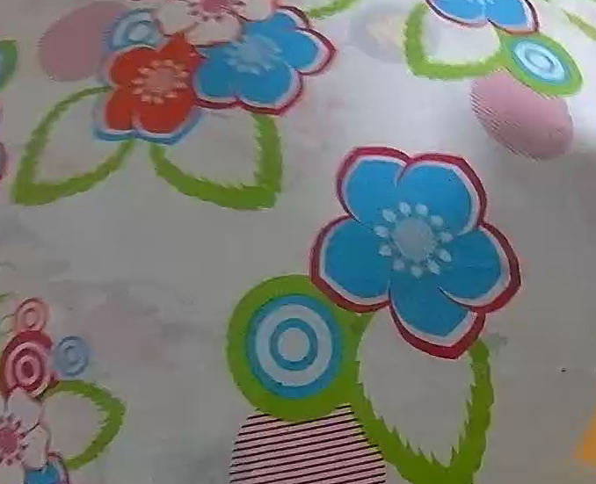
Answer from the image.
Q: For this image, determine the depth of the point at [183, 90].
(A) 17.5 centimetres
(B) 26.1 centimetres
A: (B)
Q: camera to the flowered tablecloth @ [201, 301] distance pls
(A) 99.2 centimetres
(B) 21.4 centimetres
(C) 10.0 centimetres
(D) 46.1 centimetres
A: (B)
Q: Give me the range from the camera to the point at [370, 227].
(A) 22.6 centimetres
(B) 31.9 centimetres
(C) 16.0 centimetres
(D) 45.0 centimetres
A: (A)
Q: please estimate depth for the point at [467, 176]
(A) 50.7 centimetres
(B) 23.7 centimetres
(C) 34.6 centimetres
(D) 16.2 centimetres
A: (B)
